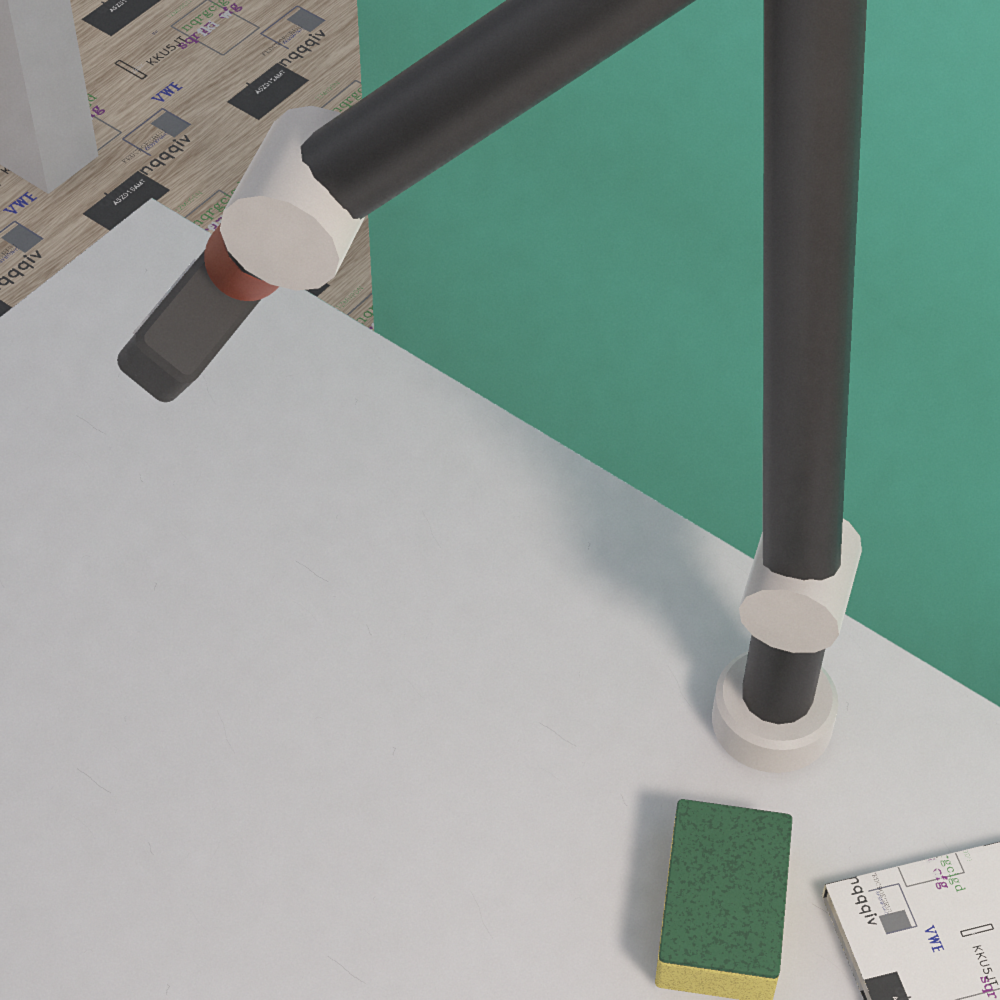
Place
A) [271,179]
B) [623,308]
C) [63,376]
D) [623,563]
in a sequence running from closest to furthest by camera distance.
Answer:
[271,179]
[623,563]
[63,376]
[623,308]

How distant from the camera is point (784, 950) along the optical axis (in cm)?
127.4

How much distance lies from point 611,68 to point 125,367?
24.47 inches

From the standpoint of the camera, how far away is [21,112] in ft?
8.052

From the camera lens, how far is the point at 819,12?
914 mm

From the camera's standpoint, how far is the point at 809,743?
1.325 m

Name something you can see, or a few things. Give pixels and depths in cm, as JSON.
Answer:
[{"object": "sponge", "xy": [725, 901], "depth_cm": 124.9}]

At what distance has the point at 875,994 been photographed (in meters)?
1.240

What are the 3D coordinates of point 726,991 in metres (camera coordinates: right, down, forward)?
(0.130, 0.283, 1.246)

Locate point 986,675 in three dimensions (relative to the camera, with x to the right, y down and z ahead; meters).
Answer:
(0.407, 0.147, 1.811)

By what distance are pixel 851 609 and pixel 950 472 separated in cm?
23.6

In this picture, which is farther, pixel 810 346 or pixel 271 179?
pixel 810 346

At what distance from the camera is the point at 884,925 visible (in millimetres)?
1267

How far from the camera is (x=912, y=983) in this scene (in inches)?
48.99

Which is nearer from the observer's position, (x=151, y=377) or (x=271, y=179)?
(x=271, y=179)

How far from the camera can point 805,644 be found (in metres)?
1.241

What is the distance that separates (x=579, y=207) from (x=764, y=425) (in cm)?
65.5

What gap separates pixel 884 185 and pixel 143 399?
543 mm
